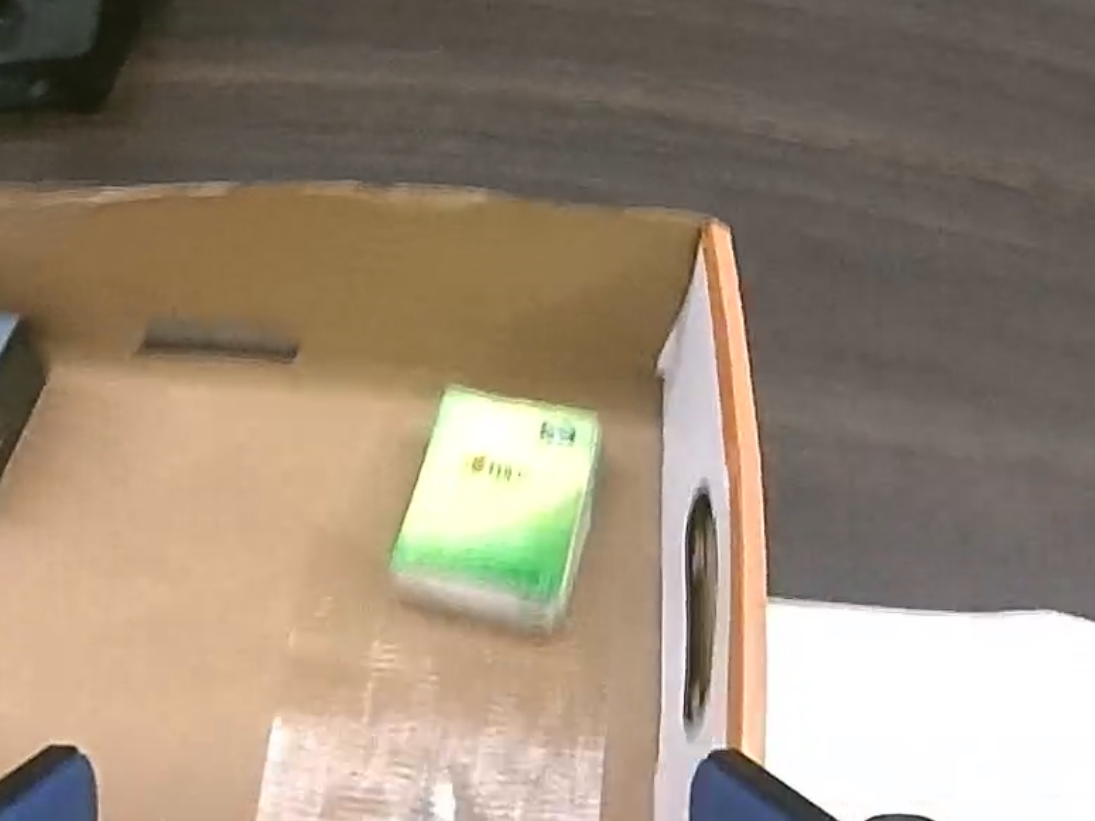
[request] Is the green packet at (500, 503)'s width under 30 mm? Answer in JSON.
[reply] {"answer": false}
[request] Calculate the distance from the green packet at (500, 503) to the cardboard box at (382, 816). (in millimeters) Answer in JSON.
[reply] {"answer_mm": 93}
